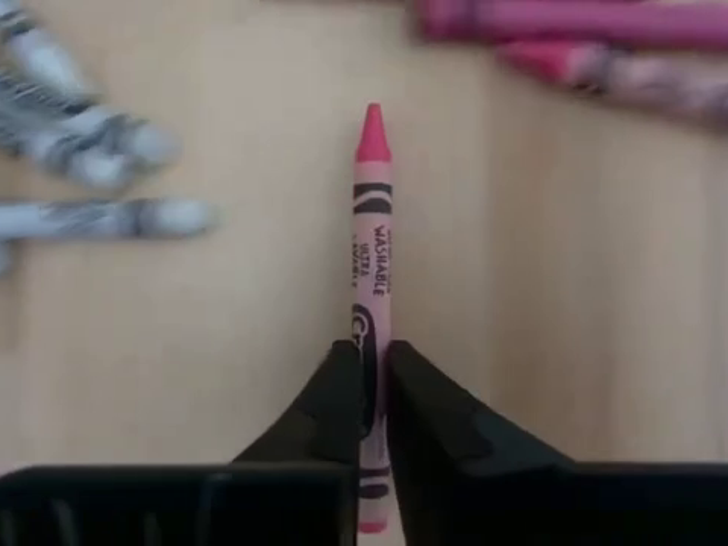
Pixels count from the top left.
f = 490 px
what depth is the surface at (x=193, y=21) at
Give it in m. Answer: 0.099m.
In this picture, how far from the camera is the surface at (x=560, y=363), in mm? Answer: 99mm.
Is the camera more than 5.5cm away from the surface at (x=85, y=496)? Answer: No.
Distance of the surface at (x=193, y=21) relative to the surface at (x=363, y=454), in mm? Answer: 92mm.
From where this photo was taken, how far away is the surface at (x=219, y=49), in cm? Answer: 9.9cm.
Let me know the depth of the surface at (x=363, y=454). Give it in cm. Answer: 9.0cm.
